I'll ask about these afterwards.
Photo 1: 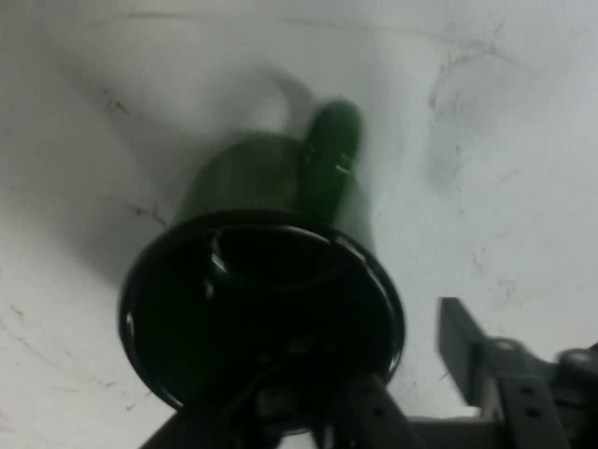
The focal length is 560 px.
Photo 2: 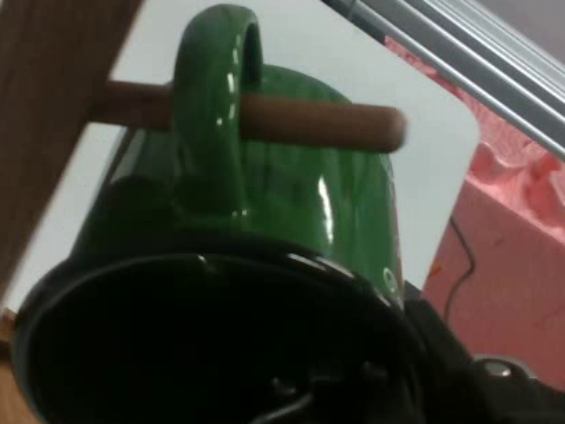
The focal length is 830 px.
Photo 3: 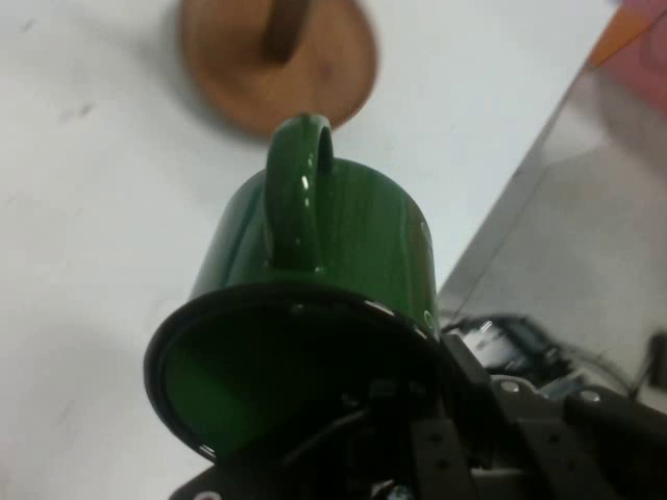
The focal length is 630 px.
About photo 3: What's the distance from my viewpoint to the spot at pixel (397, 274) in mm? about 152mm
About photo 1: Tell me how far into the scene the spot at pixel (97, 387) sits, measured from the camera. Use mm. about 301mm
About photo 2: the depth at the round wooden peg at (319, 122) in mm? about 158mm
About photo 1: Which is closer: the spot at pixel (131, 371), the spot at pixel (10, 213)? the spot at pixel (10, 213)
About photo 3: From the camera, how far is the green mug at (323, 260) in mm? about 142mm
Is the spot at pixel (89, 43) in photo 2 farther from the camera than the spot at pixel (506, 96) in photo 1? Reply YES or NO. NO
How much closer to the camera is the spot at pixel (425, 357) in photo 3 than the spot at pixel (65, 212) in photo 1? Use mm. 99mm
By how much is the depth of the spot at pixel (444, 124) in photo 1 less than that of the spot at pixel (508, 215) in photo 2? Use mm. 813mm
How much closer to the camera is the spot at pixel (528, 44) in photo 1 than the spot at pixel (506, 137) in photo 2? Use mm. 836mm
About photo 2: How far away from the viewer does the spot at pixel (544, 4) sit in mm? about 991mm
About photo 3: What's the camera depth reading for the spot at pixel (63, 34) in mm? about 436mm
